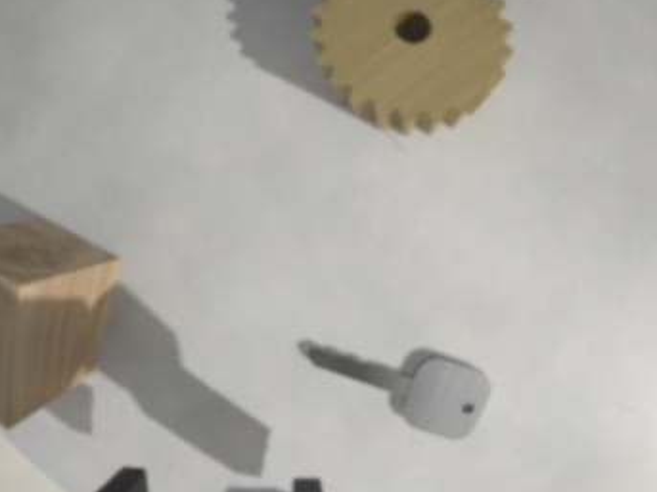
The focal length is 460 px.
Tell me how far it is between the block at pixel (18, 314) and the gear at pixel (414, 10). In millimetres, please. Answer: 126 millimetres.
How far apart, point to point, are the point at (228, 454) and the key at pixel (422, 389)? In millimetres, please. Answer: 73 millimetres.
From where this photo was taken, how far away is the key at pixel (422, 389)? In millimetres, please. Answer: 132 millimetres.
